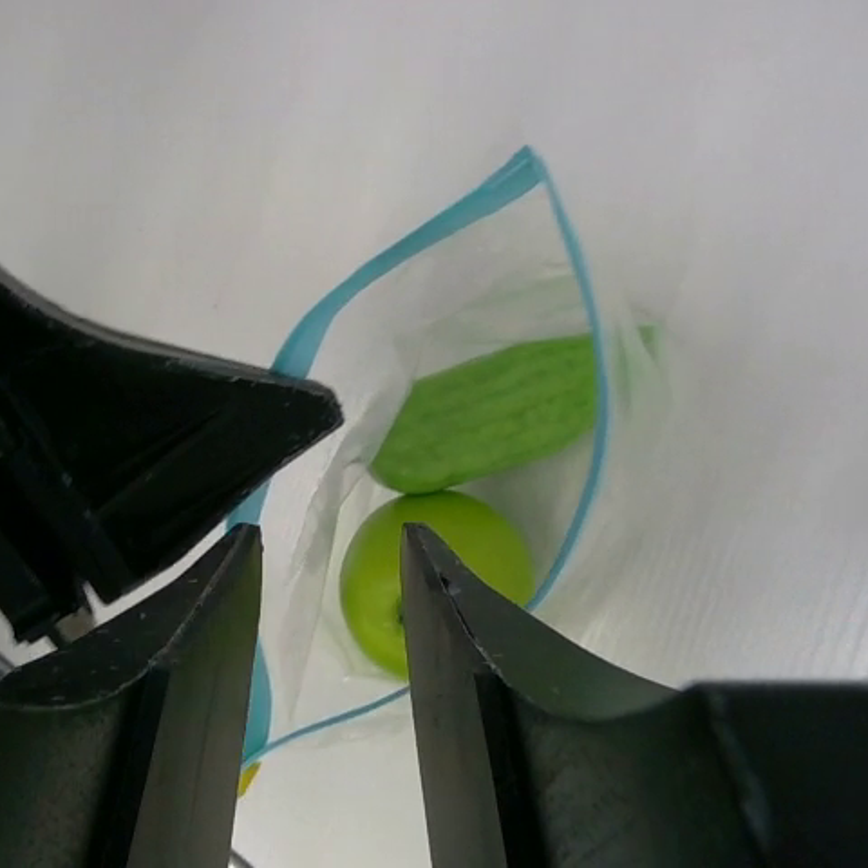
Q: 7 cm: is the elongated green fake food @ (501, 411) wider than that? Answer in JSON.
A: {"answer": false}
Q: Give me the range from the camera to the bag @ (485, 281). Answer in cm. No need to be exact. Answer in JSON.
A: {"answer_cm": 35}
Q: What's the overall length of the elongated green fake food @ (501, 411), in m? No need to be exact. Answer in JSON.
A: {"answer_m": 0.09}
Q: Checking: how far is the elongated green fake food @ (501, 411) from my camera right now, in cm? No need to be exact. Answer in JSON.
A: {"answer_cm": 29}
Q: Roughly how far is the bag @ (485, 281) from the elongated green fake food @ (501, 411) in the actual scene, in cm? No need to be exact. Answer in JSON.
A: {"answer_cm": 9}
